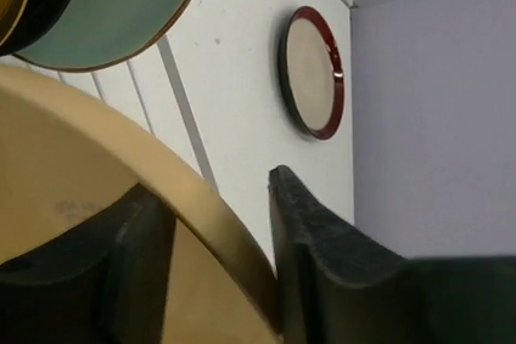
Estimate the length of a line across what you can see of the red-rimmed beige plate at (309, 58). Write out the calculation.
Actual size: about 20.0 cm
Opposite edges: (304, 6), (317, 138)
Size in the image = sqrt((317 - 304)^2 + (138 - 6)^2) = 133 px
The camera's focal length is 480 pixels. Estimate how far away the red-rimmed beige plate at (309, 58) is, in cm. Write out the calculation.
Distance = focal length * actual size / size in the image = 480 * 20.0 / 133 = 72.2 cm
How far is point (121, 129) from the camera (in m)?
0.127
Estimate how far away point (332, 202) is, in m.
0.772
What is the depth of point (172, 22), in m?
0.249
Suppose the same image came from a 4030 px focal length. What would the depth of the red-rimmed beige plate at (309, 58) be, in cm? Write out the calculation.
Distance = focal length * actual size / size in the image = 4030 * 20.0 / 133 = 606.0 cm
